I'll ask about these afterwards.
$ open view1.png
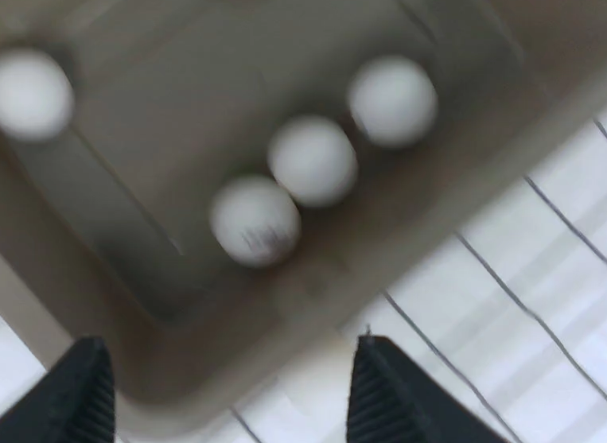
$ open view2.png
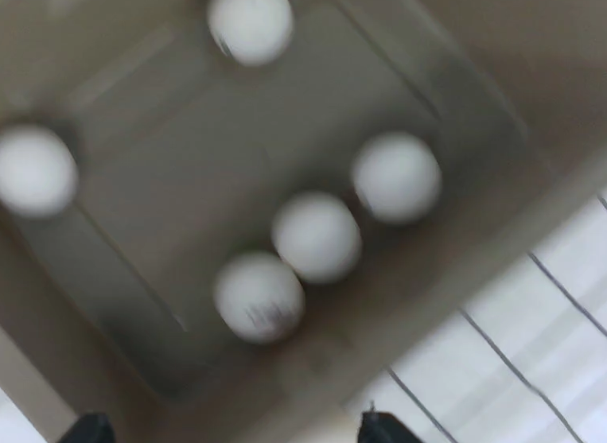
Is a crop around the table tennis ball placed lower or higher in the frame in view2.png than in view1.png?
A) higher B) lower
B

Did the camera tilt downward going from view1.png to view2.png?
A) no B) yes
A

